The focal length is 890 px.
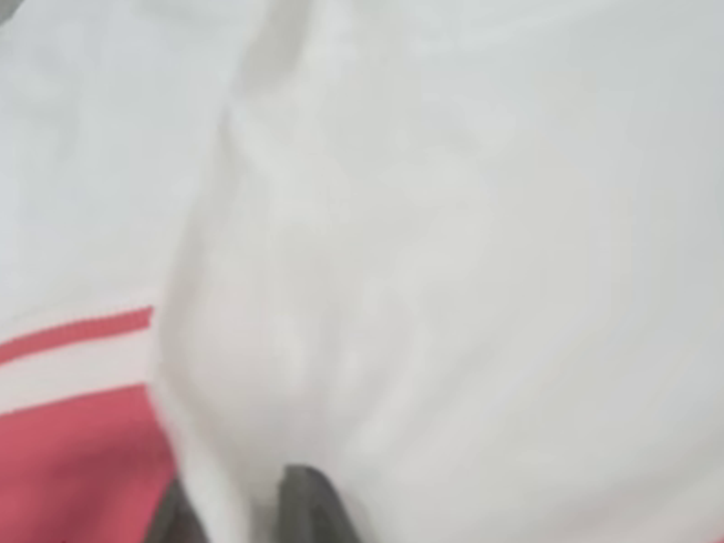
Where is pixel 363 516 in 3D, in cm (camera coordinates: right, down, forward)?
(0.0, 2.7, 9.7)

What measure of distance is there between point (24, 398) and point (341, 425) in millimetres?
42

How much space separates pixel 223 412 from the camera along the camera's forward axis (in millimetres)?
106

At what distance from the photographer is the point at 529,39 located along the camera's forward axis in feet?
0.447

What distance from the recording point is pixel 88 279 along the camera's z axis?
0.411ft

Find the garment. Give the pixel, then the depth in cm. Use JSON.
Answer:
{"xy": [721, 270], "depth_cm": 10.8}

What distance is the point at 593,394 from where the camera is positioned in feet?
0.332

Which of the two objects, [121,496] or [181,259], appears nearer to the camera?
[121,496]

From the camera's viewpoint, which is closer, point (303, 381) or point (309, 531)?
point (309, 531)

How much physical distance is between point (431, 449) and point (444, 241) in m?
0.029

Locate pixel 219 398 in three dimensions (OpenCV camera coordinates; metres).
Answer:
(-0.017, 0.015, 0.107)

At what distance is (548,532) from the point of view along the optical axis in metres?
0.092

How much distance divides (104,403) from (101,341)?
1.1cm

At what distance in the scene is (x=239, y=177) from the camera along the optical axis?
0.425 ft

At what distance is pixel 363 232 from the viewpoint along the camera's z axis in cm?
12.1

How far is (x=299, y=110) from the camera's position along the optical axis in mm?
136

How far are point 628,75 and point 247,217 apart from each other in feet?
0.177
